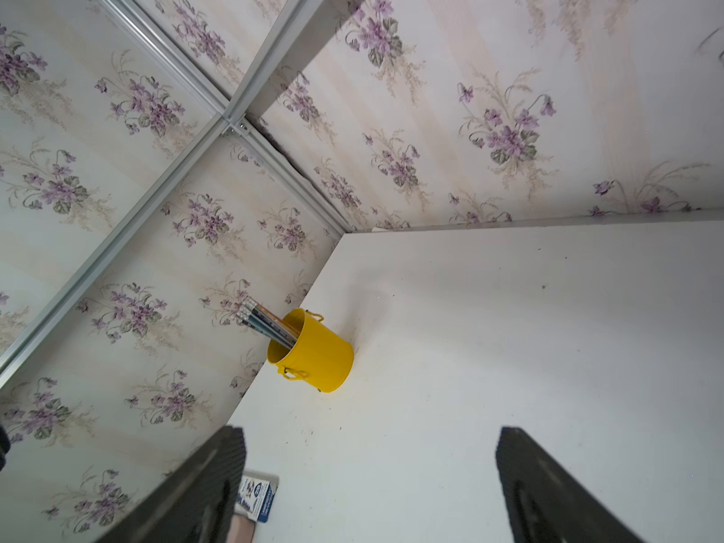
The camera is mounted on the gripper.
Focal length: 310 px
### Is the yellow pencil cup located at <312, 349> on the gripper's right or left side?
Left

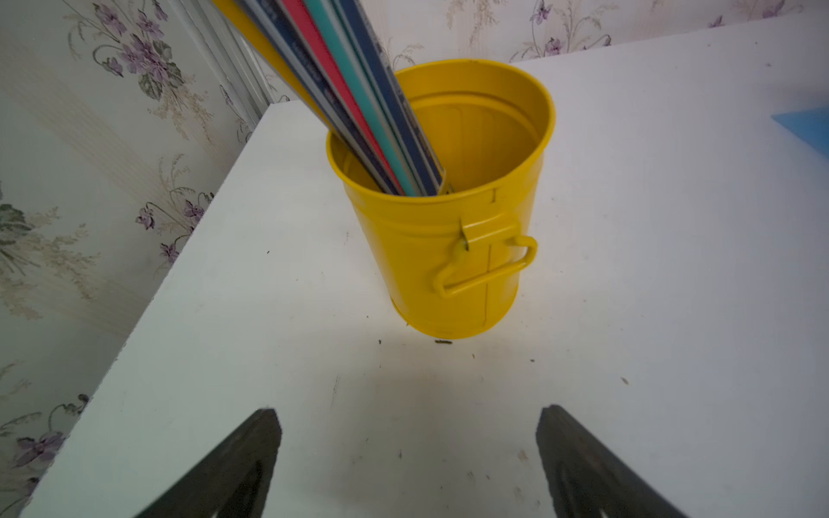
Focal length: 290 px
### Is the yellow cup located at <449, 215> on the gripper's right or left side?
Right

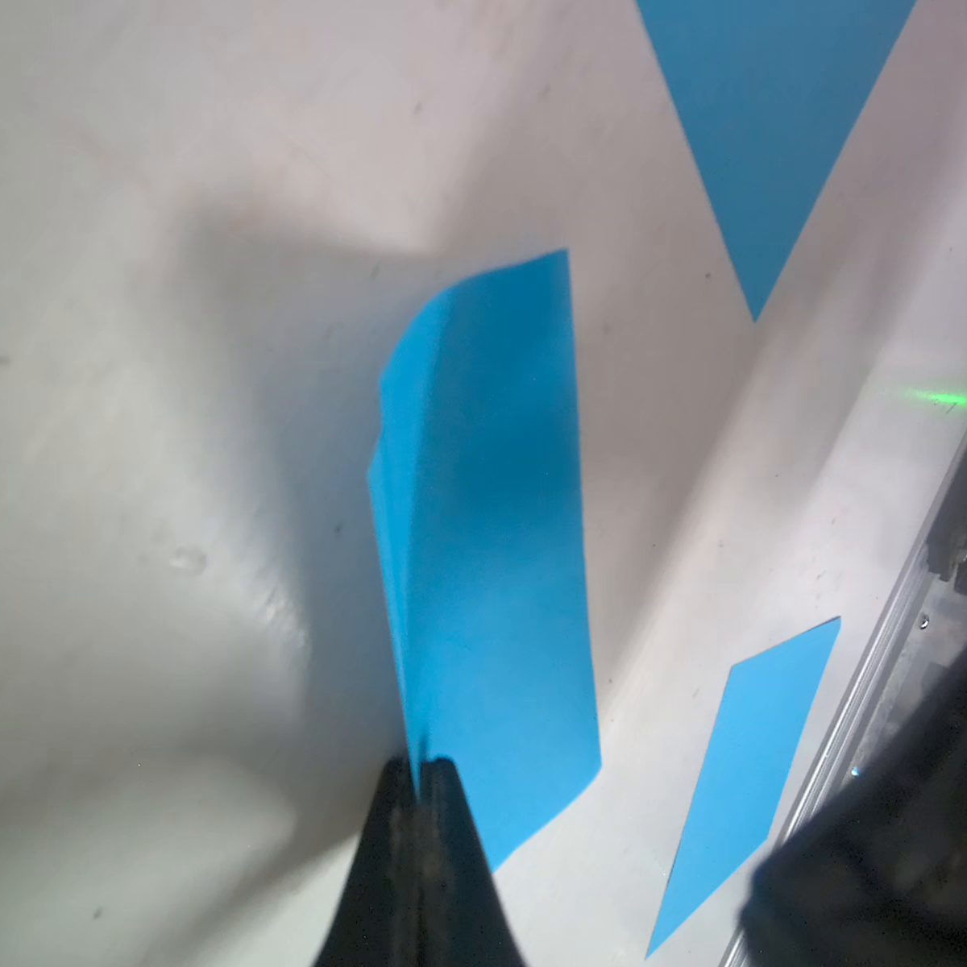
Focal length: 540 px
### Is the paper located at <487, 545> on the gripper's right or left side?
Right

